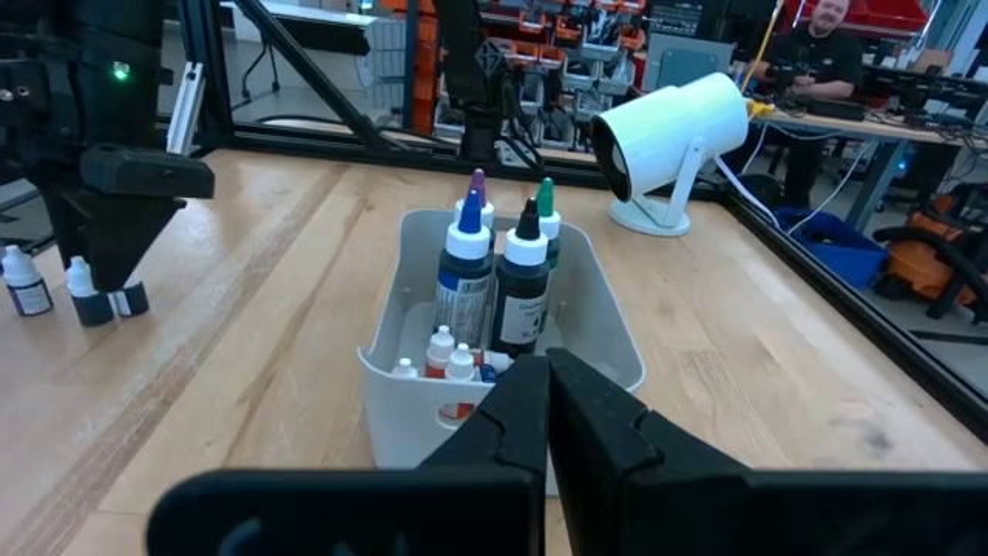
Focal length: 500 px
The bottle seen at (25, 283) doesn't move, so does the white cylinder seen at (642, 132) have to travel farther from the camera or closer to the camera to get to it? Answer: closer
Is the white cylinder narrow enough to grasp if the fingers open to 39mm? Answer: no
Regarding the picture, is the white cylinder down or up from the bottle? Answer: up
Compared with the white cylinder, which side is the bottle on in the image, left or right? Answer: left
